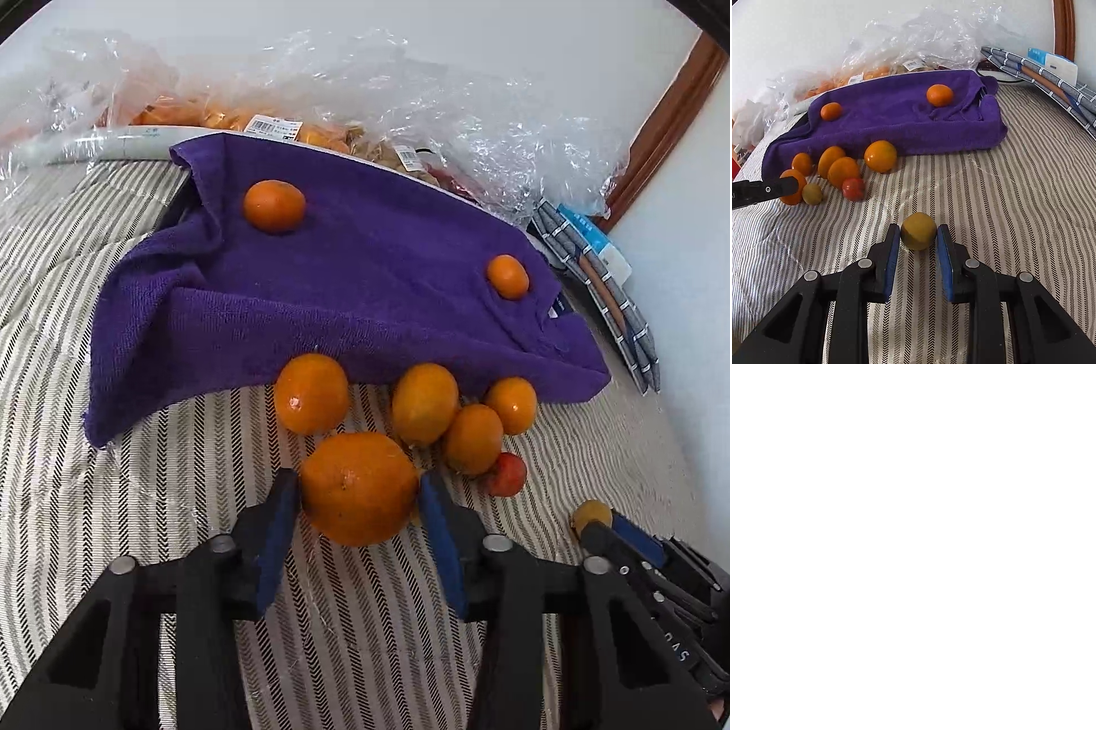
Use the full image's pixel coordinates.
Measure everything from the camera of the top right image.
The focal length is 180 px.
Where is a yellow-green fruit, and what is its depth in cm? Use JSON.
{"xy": [918, 231], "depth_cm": 11.3}
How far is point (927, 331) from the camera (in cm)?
9.1
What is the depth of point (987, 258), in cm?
11.8
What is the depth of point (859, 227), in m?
0.151
